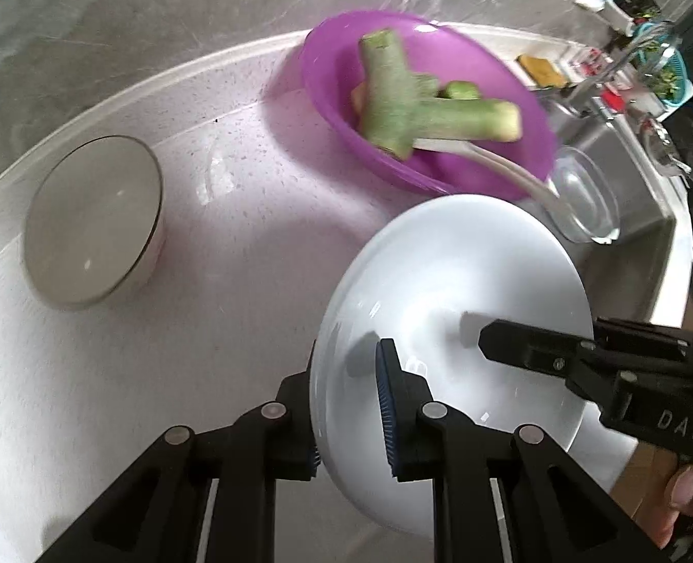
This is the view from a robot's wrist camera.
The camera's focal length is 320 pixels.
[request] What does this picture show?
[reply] Black gripper jaws are holding a white dish over a pale kitchen counter, with a small bowl, a purple bowl of green vegetable pieces and a metal sink nearby.
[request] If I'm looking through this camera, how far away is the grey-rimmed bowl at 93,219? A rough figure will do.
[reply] 17 cm.
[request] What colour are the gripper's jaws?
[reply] The gripper's jaws are black.
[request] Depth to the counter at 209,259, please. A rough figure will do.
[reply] 21 cm.
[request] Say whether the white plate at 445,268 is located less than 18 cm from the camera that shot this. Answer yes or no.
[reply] Yes.
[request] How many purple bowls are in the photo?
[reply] There is one purple bowl.
